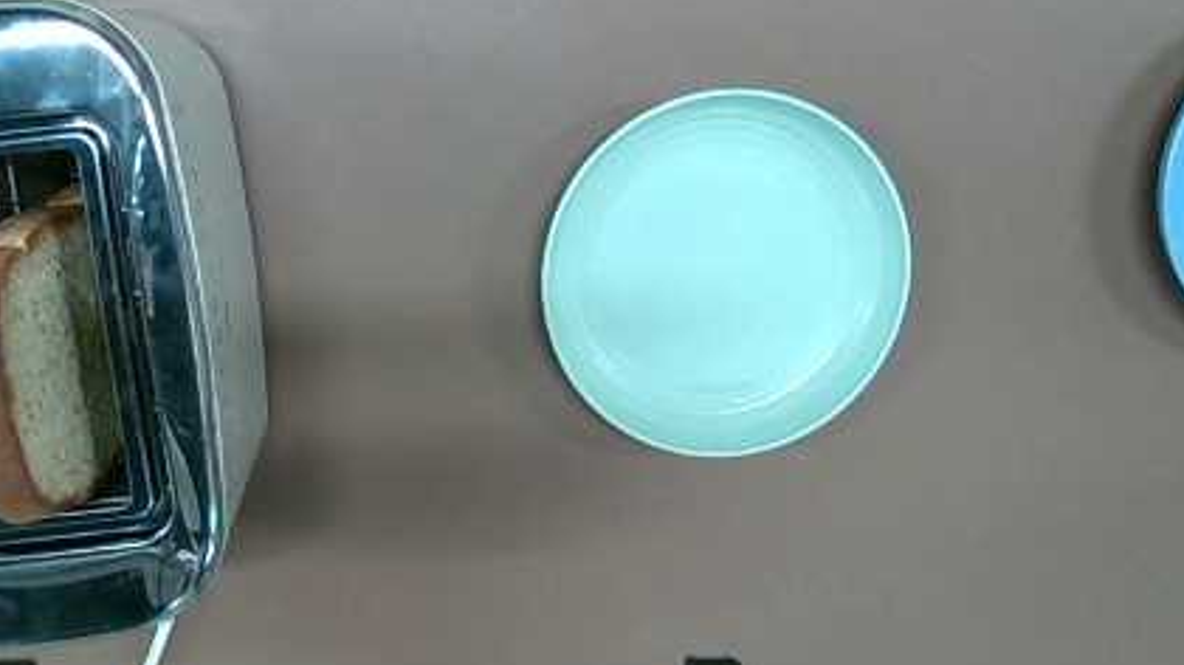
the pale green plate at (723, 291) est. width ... 19.8 cm.
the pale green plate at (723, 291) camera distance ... 59.4 cm.
